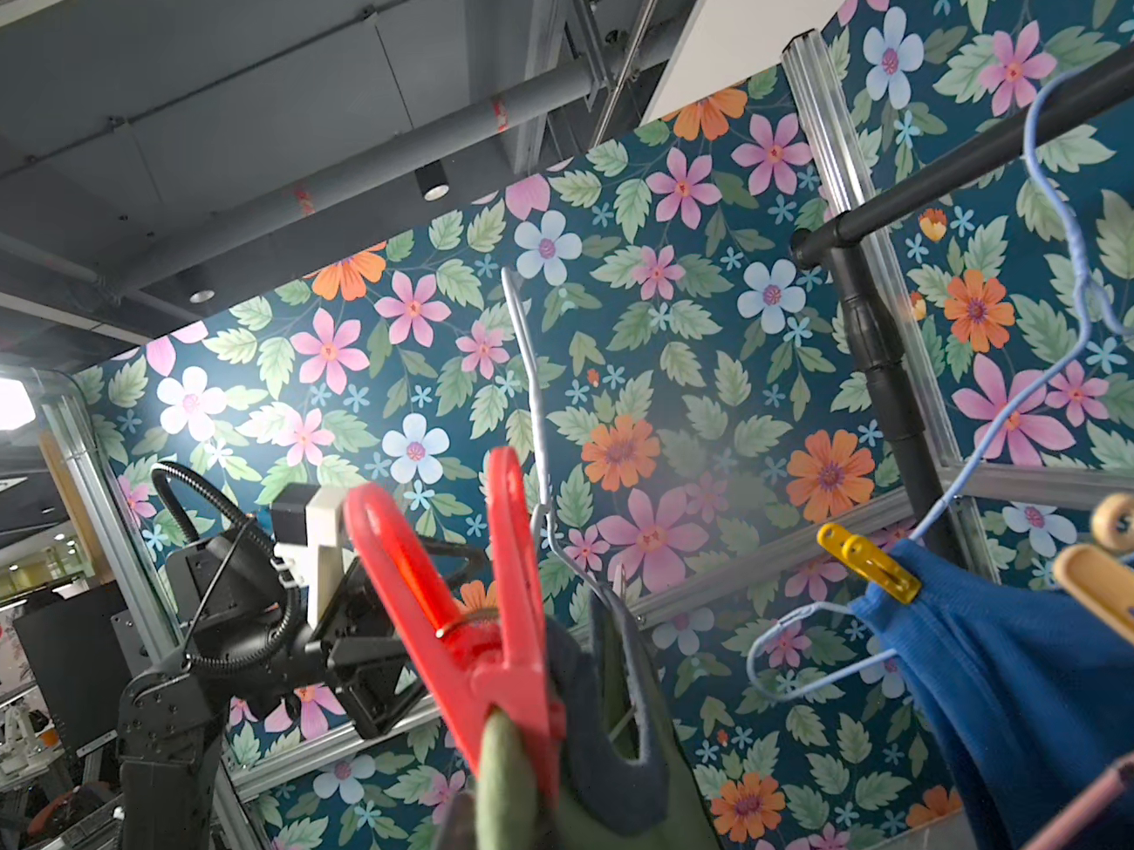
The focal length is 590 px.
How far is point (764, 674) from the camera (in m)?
0.800
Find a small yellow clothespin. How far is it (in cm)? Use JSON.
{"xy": [852, 547], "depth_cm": 27.7}
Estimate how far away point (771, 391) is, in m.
0.762
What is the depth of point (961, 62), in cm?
55.0
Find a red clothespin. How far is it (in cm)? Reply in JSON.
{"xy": [481, 663], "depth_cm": 9.2}
